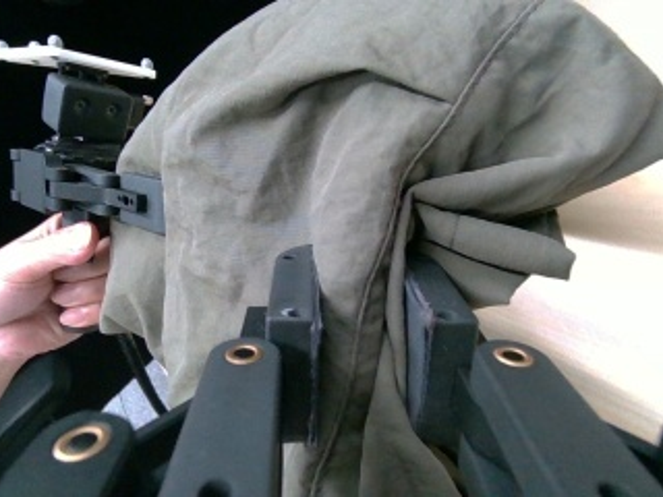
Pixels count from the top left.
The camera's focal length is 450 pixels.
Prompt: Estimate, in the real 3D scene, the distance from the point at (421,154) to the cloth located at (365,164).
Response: about 11 millimeters

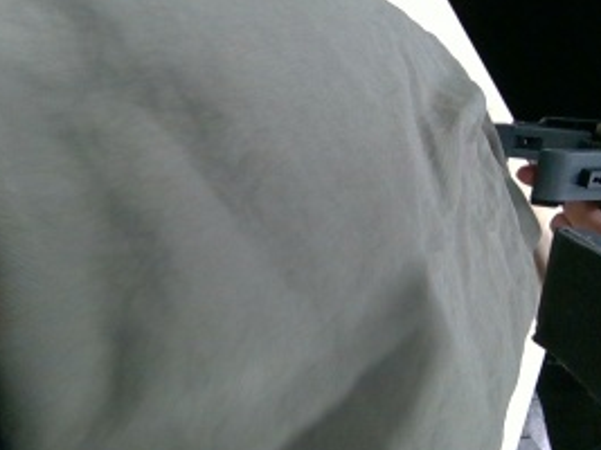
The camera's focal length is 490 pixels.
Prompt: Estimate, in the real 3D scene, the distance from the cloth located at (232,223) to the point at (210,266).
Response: about 9 millimeters

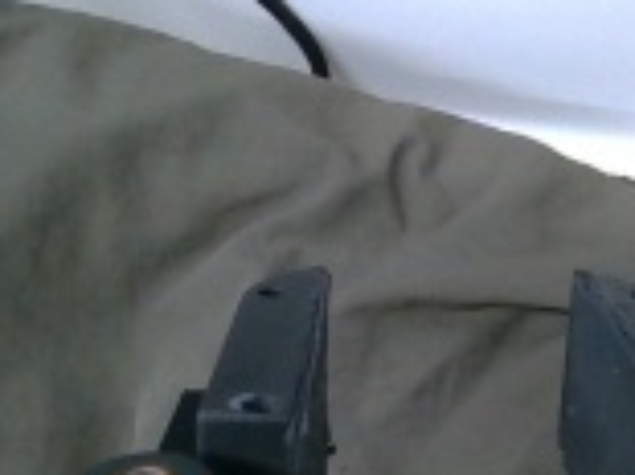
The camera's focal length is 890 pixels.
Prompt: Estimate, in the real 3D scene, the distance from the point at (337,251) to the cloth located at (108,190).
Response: about 65 millimeters

